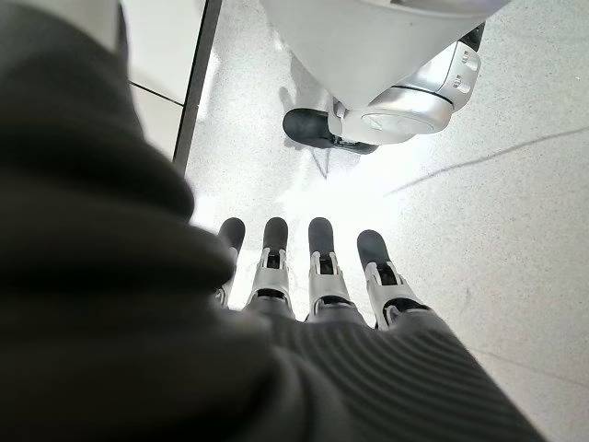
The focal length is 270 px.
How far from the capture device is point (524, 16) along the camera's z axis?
46.6 cm

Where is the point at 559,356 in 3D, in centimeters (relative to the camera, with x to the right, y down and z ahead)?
(60.9, 28.1, 55.7)

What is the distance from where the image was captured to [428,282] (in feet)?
1.926

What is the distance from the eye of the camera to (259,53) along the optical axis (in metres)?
0.562

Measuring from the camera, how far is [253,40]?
1.834ft

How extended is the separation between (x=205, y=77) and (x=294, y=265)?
454 millimetres

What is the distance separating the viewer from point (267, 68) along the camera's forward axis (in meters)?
0.564

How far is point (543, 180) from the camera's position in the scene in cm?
51.0

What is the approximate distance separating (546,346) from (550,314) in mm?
74

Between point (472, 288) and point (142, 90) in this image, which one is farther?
point (472, 288)

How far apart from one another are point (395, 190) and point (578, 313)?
44.8 cm

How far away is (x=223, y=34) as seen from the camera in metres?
0.564

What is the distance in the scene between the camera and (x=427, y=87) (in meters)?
0.230

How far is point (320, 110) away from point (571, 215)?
524 mm

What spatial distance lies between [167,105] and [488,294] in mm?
728

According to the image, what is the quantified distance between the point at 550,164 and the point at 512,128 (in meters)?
0.099

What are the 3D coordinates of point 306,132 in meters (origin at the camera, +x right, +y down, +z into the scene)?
(0.071, -0.182, 0.539)

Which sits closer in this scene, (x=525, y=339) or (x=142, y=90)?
(x=142, y=90)

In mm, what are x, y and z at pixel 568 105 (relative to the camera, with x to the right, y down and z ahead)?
(542, -217, 479)

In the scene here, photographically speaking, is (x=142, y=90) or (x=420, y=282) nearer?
(x=142, y=90)

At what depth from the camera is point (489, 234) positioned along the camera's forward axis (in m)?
0.547
